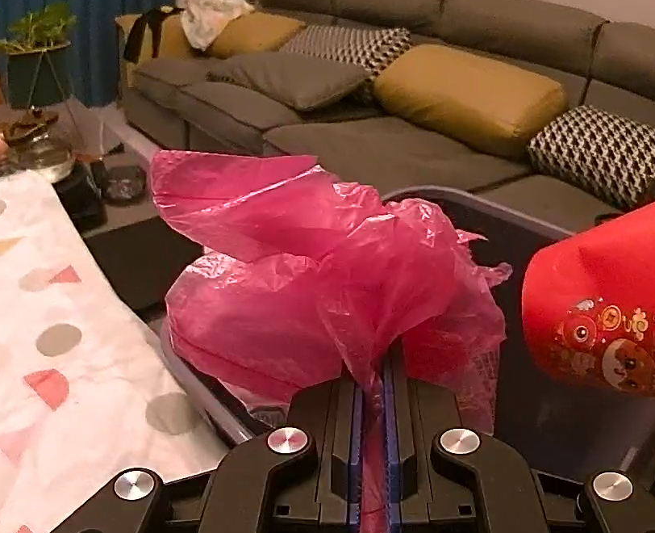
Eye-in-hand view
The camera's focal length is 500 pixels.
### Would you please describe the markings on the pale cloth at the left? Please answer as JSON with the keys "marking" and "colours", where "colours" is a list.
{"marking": "scattered rounded and angular shapes", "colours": ["grey", "pink", "red"]}

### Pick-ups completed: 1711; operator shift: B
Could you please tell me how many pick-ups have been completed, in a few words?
1711 pick-ups

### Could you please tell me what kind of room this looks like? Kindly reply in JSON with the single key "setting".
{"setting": "living room"}

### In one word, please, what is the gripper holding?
Bag

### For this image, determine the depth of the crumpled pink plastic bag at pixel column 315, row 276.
approximately 103 mm

